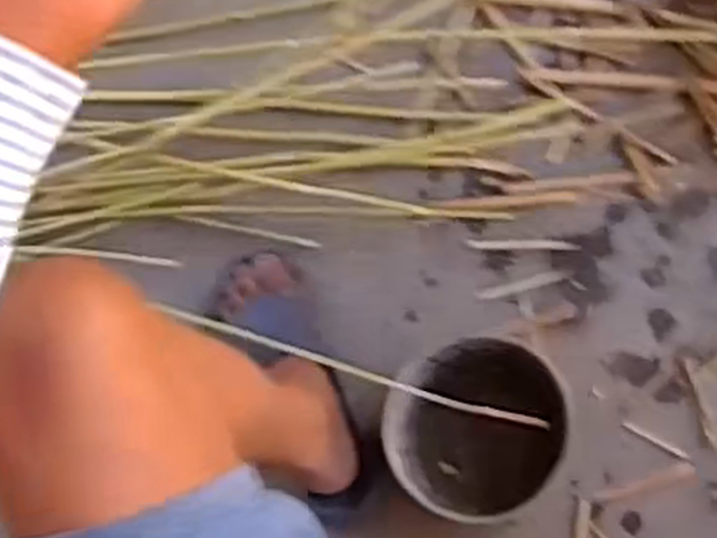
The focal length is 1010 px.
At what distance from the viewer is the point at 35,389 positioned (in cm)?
50.6

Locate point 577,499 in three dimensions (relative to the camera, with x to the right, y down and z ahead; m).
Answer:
(0.201, 0.210, 0.886)

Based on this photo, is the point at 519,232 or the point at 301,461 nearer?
the point at 301,461

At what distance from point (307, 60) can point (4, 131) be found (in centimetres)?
64.1

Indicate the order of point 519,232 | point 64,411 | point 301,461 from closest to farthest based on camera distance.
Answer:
1. point 64,411
2. point 301,461
3. point 519,232

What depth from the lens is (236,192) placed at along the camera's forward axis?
3.278 ft

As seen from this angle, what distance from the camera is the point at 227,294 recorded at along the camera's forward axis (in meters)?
0.984

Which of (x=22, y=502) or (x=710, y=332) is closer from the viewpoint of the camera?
(x=22, y=502)

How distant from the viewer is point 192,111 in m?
0.979

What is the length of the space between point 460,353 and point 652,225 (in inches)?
8.71

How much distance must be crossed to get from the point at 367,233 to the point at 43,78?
0.673 meters

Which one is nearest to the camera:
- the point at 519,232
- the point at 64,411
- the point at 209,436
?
the point at 64,411

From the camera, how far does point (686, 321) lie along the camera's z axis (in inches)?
35.47

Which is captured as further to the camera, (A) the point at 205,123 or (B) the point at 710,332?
(A) the point at 205,123

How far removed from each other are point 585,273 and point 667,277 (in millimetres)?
76

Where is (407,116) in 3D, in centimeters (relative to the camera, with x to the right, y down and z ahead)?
(5.1, -13.9, 97.8)

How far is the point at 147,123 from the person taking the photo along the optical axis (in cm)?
98.0

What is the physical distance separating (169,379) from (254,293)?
43.4 centimetres

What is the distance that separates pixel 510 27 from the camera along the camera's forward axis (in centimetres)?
98.6

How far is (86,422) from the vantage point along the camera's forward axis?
0.516m

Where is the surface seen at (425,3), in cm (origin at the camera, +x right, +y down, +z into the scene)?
(6.3, -22.6, 91.9)

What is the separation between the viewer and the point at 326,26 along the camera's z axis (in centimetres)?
103.2

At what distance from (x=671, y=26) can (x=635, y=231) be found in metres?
0.183
